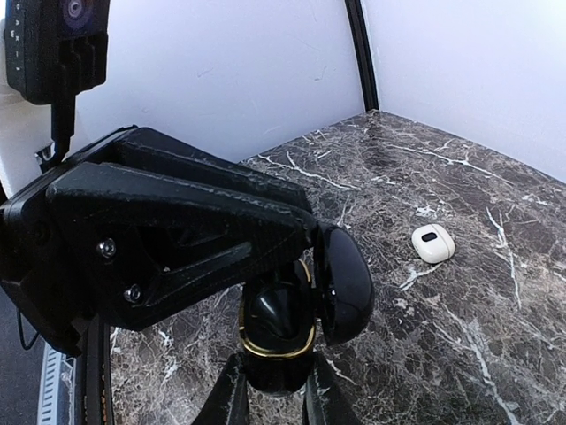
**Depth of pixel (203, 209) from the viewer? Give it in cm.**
8.3 cm

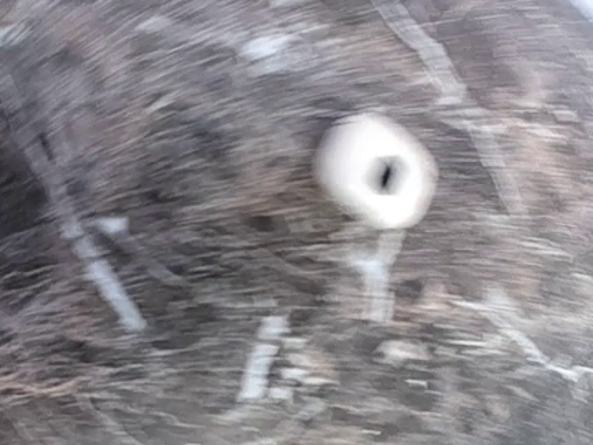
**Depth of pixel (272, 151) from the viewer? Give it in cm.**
21.2 cm

